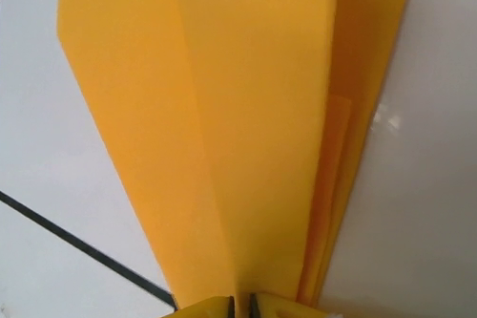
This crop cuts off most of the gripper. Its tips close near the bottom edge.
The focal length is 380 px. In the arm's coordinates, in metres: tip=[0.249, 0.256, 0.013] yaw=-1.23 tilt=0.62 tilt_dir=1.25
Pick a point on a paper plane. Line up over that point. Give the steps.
Paper plane: pixel (246, 115)
Going straight down, the gripper lands at: (243, 315)
Offset right in the picture ≈ 0.004 m
Offset up in the picture ≈ 0.048 m
Picture right, in the arm's axes = (cos(yaw), sin(yaw)) = (cos(-1.23), sin(-1.23)) = (0.334, -0.942)
Picture up, in the arm's axes = (-sin(yaw), cos(yaw)) = (0.942, 0.334)
Move = offset right * picture right + offset up * picture up = 0.004 * (0.334, -0.942) + 0.048 * (0.942, 0.334) = (0.047, 0.012) m
Target = tip + move = (0.249, 0.256) + (0.047, 0.012) = (0.296, 0.268) m
Length of the move = sqrt(0.047^2 + 0.012^2) = 0.049 m
Already lined up (within 0.02 m)? 0.049 >= 0.02, so no
